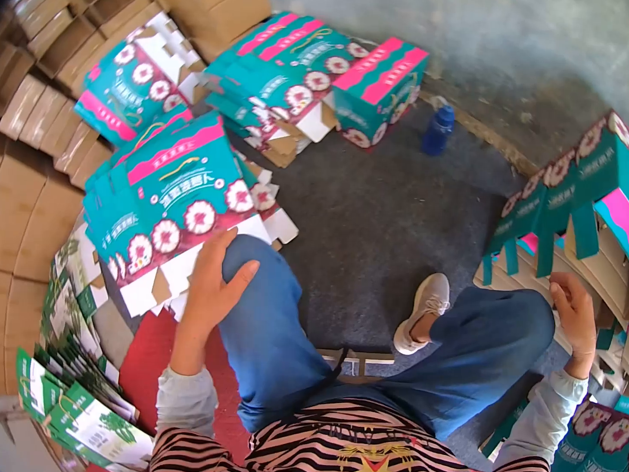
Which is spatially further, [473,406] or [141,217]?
[141,217]

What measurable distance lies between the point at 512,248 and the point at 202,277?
27.09 inches

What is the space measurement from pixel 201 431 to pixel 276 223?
1.895ft

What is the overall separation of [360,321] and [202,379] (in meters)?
0.517

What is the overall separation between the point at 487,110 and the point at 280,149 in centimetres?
75.1

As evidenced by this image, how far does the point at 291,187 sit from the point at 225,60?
1.795 ft

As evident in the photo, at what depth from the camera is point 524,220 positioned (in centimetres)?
52.6

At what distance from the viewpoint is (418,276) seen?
0.738 metres

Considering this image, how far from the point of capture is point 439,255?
0.745m

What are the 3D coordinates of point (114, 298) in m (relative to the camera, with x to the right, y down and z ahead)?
(-0.814, 0.239, 0.827)

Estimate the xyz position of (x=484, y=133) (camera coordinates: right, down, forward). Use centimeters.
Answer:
(62.7, -39.4, 79.1)

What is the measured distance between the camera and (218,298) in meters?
0.309

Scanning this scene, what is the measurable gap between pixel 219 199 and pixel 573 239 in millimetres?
829

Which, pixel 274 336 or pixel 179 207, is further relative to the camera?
pixel 179 207

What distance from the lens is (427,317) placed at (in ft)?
2.019

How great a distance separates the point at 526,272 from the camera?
18.57 inches

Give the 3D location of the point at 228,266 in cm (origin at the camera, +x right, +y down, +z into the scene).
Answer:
(-11.5, 4.0, 34.2)

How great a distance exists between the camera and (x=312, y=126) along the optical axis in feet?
2.637

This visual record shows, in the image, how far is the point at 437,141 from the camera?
75.0 centimetres

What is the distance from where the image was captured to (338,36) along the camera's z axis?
32.54 inches
